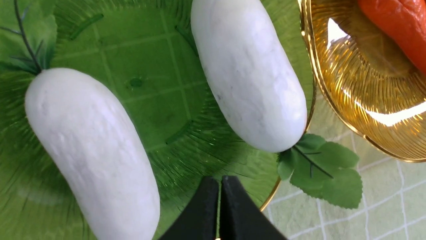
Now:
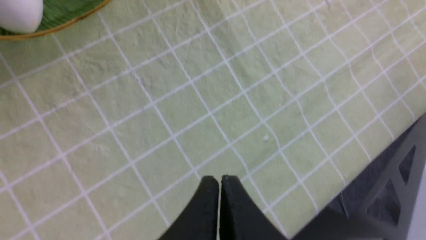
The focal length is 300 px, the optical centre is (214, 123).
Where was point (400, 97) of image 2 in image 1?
out of view
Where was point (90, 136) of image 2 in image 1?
out of view
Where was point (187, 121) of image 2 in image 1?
out of view
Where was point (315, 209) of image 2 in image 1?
out of view
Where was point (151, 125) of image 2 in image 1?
out of view
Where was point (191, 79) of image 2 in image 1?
out of view
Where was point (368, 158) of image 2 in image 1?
out of view
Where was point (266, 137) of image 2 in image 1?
out of view
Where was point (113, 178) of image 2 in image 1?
out of view
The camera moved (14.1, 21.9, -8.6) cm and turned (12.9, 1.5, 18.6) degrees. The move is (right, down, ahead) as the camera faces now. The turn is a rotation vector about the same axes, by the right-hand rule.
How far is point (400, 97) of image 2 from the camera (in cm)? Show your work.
In image 1: out of view, so can't triangulate
Estimated depth ≈ 41.3 cm
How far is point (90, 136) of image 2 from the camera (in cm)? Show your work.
In image 1: out of view, so can't triangulate
Estimated depth ≈ 29.1 cm
